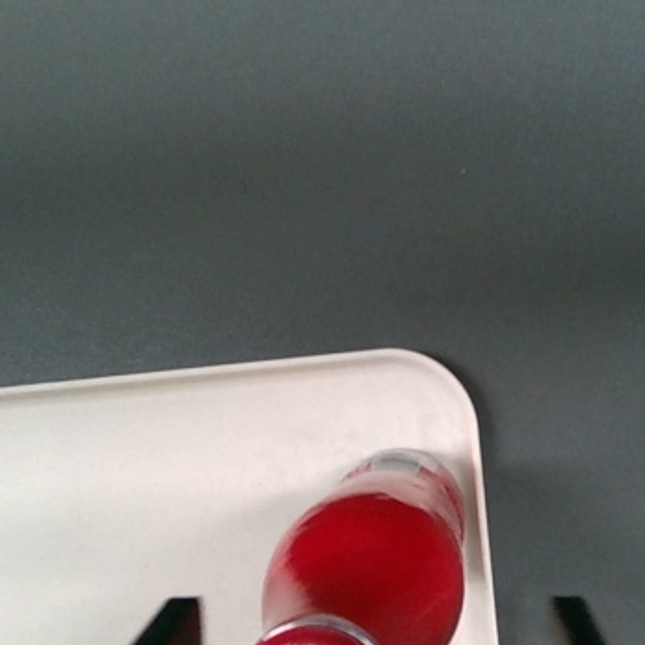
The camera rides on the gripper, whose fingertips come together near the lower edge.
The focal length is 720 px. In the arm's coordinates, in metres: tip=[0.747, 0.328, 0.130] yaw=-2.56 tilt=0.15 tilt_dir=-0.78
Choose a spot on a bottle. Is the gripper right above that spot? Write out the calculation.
Bottle: at (363, 588)
Where the gripper would land: (366, 622)
Error right in the image ~ -0.001 m
Error up in the image ~ 0.008 m
Image right, in the arm's axes = (cos(yaw), sin(yaw)) = (cos(-2.56), sin(-2.56)) = (-0.836, -0.549)
Image up, in the arm's axes = (-sin(yaw), cos(yaw)) = (0.549, -0.836)
Move = error right * image right + error up * image up = -0.001 * (-0.836, -0.549) + 0.008 * (0.549, -0.836) = (0.005, -0.006) m
New position = tip + move = (0.747, 0.328) + (0.005, -0.006) = (0.752, 0.322) m
Distance to move = sqrt(0.005**2 + (-0.006)**2) = 0.008 m
Lined up (within 0.02 m)? 0.008 < 0.02, so yes
